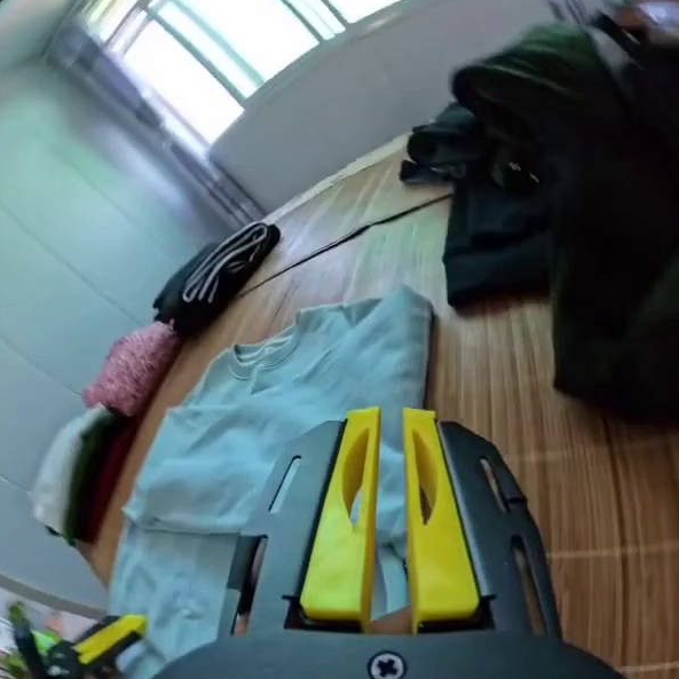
<question>distance camera point (x=230, y=486)</question>
<answer>The depth is 10.6 inches.</answer>
<question>distance camera point (x=344, y=339)</question>
<answer>The depth is 14.3 inches.</answer>
<question>distance camera point (x=253, y=543)</question>
<answer>The depth is 2.6 inches.</answer>
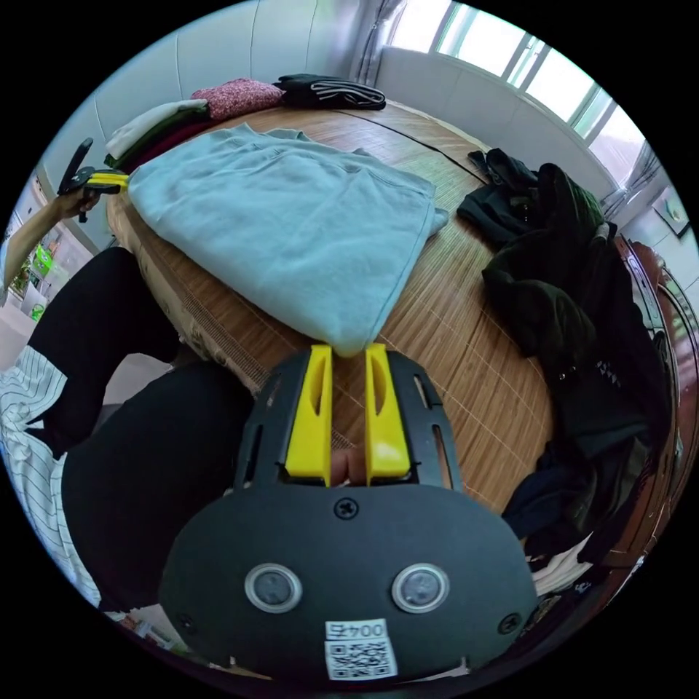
<question>distance camera point (x=191, y=408)</question>
<answer>The depth is 5.7 inches.</answer>
<question>distance camera point (x=520, y=247)</question>
<answer>The depth is 8.8 inches.</answer>
<question>distance camera point (x=463, y=258)</question>
<answer>The depth is 9.8 inches.</answer>
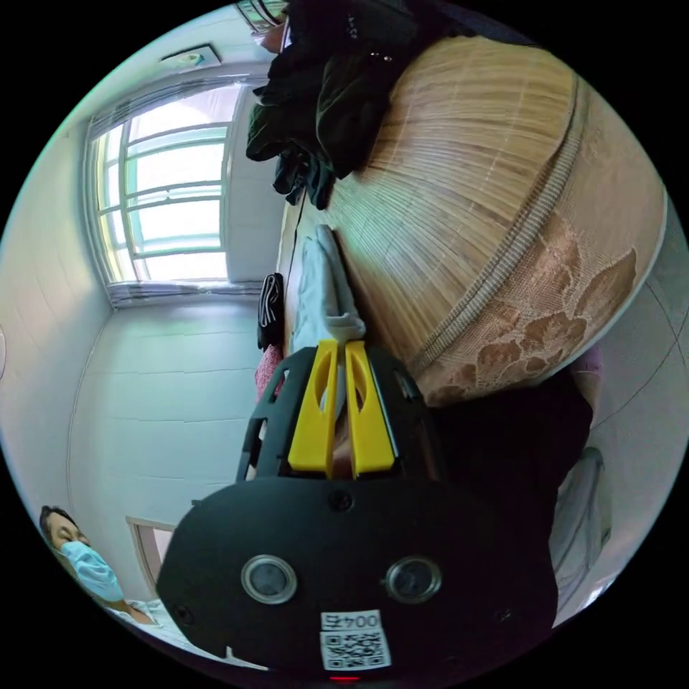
<question>distance camera point (x=219, y=430)</question>
<answer>The depth is 57.6 inches.</answer>
<question>distance camera point (x=479, y=259)</question>
<answer>The depth is 3.4 inches.</answer>
<question>distance camera point (x=180, y=333)</question>
<answer>The depth is 73.0 inches.</answer>
